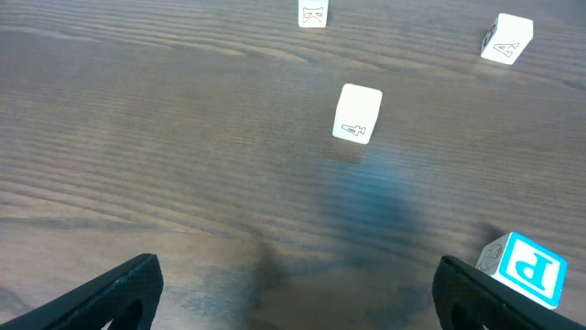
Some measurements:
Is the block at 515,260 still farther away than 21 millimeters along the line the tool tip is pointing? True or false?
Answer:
true
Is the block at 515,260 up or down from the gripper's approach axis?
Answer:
down
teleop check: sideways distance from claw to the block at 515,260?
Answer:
4.7 inches to the right
